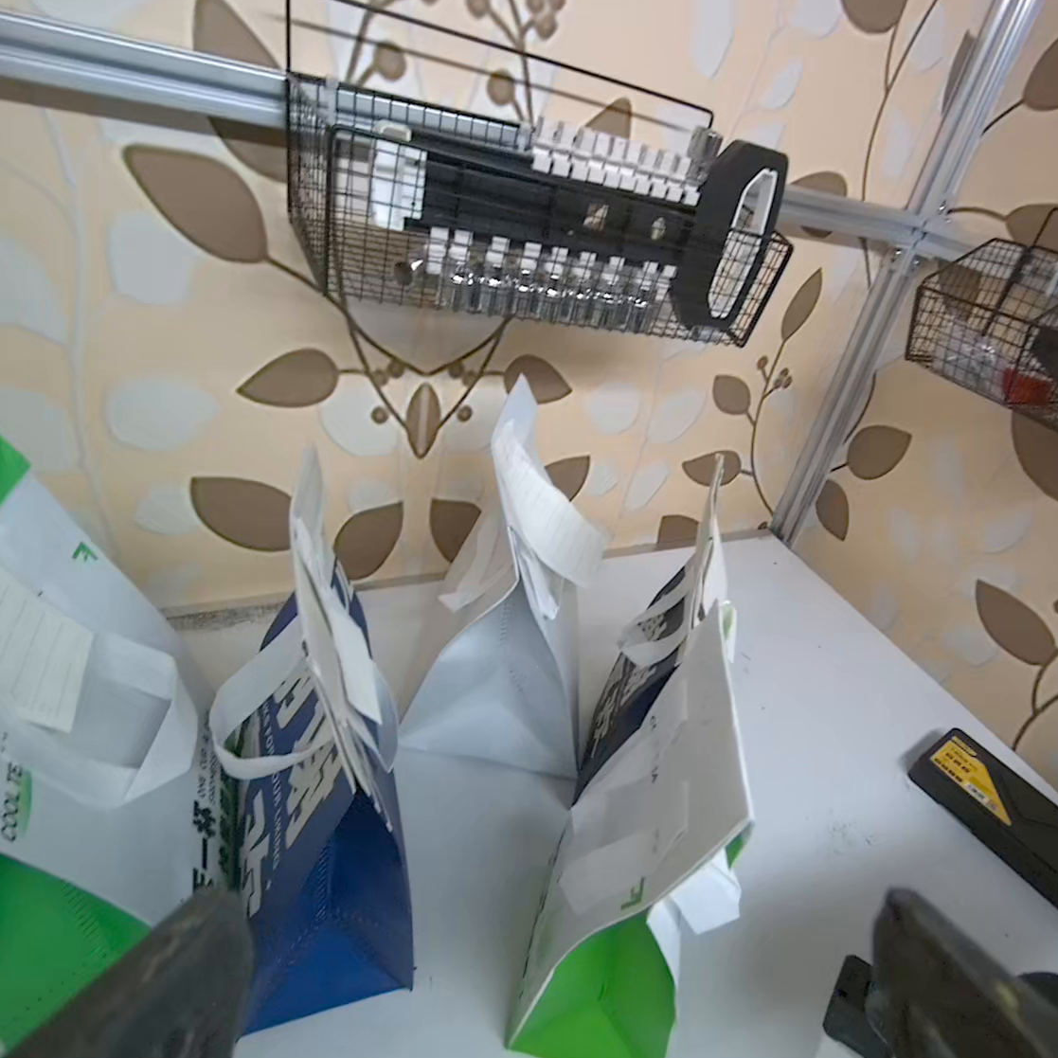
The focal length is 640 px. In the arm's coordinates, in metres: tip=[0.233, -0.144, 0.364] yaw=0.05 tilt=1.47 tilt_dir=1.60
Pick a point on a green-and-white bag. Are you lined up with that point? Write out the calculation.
Green-and-white bag: pixel (44, 783)
Where the gripper would land if it went straight down: below the image
Offset right in the image ≈ -0.194 m
Offset up in the image ≈ 0.133 m
Image right, in the arm's axes = (cos(yaw), sin(yaw)) = (cos(0.05), sin(0.05)) = (0.999, 0.050)
Image up, in the arm's axes = (-sin(yaw), cos(yaw)) = (-0.050, 0.999)
Move = offset right * image right + offset up * image up = -0.194 * (0.999, 0.050) + 0.133 * (-0.050, 0.999) = (-0.200, 0.123) m
Goal = tip + move = (0.233, -0.144) + (-0.200, 0.123) = (0.033, -0.021) m
Length of the move = sqrt((-0.200)^2 + 0.123^2) = 0.235 m
Lined up (within 0.02 m)? 0.235 >= 0.02, so no
